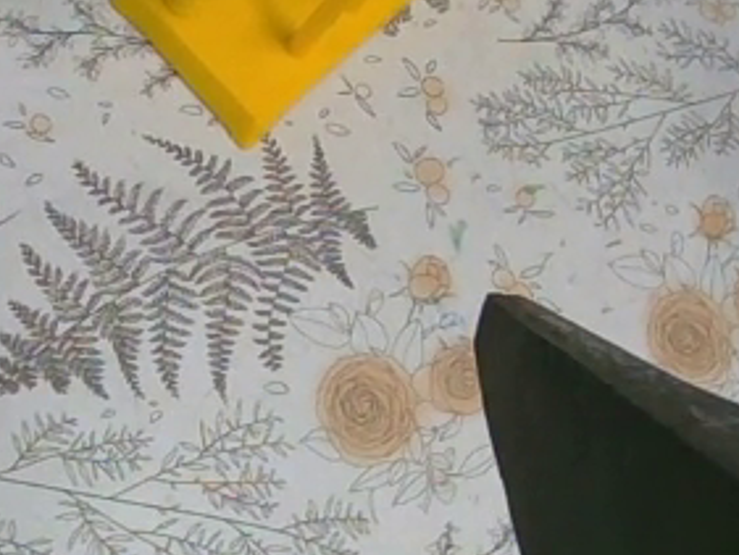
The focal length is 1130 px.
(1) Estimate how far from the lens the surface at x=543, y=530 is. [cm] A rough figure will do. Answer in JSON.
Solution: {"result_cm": 13}
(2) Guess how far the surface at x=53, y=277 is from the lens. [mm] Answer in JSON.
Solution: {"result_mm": 390}
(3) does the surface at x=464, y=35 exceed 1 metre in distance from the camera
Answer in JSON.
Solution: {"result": false}
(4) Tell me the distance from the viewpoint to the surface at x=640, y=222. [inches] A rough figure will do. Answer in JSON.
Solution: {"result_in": 20}
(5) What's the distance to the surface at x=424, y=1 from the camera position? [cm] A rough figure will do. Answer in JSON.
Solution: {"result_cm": 48}
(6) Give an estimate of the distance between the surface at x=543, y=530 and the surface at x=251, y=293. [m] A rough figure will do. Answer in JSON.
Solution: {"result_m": 0.29}
